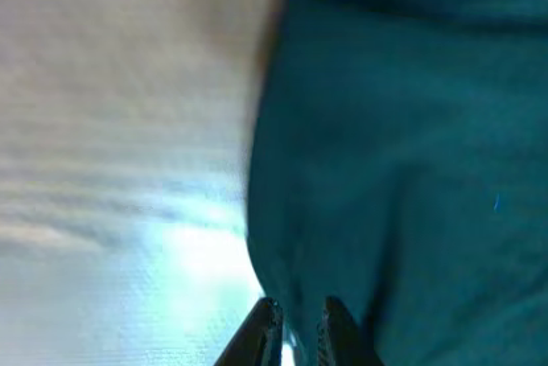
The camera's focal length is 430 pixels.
gripper pushed 200 mm where it points... still short of the garment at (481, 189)? Answer yes or no.
Answer: no
What is the lateral distance, with direction, from the gripper tips to the garment? No need to be exact.
Answer: 99 mm to the right
